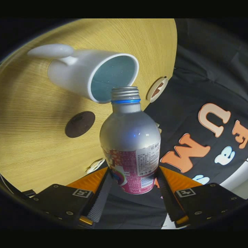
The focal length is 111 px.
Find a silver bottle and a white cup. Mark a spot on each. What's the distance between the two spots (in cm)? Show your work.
Silver bottle: at (130, 137), depth ≈ 9.8 cm
White cup: at (87, 72), depth ≈ 9.7 cm
Gap in the image plane ≈ 8.9 cm
Depth gap = 9.8 − 9.7 = 0.1 cm
Distance = √(gap in the image plane² + depth gap²) = √(8.9² + 0.1²) = 8.9 cm
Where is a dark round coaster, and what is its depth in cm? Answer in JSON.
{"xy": [80, 124], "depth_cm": 28.4}
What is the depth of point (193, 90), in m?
0.818
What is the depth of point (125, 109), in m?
0.104
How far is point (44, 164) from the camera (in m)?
0.217
